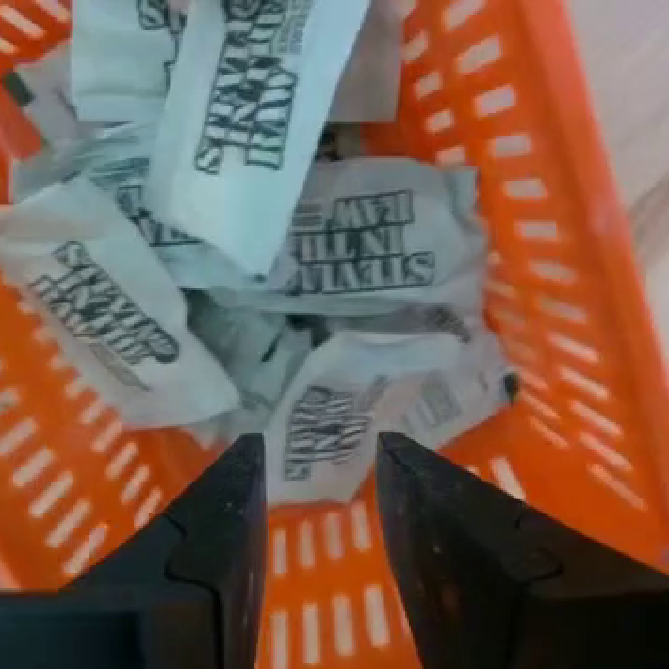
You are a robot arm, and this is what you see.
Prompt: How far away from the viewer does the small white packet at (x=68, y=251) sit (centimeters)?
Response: about 12.3 cm

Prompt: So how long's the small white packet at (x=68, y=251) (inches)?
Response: about 2.3 in

